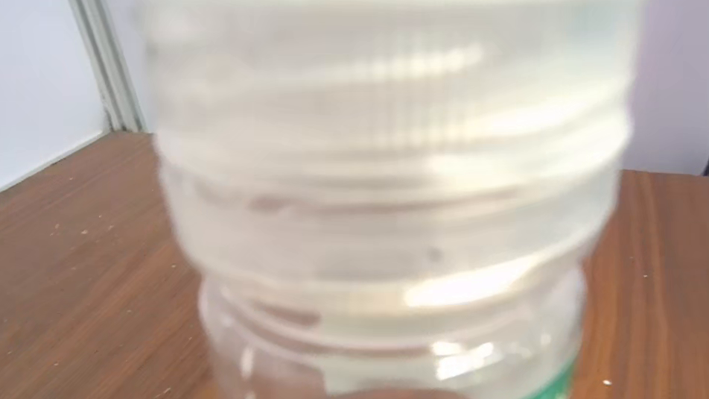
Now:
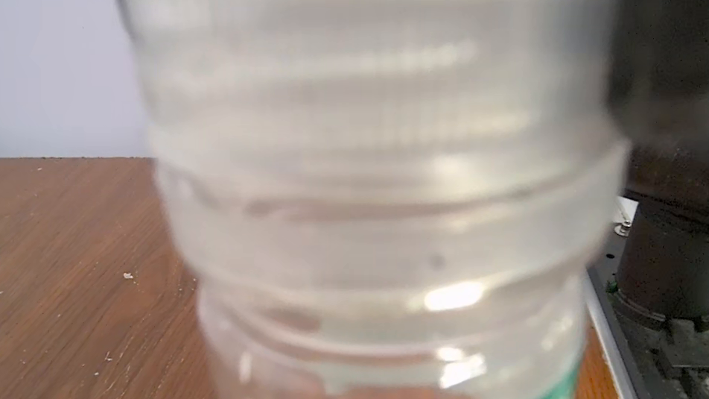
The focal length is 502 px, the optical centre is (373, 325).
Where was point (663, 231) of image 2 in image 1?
out of view
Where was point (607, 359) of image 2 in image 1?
out of view
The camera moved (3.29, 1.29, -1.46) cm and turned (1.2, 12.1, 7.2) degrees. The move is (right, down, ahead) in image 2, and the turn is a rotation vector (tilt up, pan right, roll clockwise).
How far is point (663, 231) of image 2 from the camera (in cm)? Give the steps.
Match in image 1: out of view, so can't triangulate
Depth ≈ 29.6 cm
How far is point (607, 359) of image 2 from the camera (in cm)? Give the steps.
Match in image 1: out of view, so can't triangulate
Depth ≈ 30.8 cm
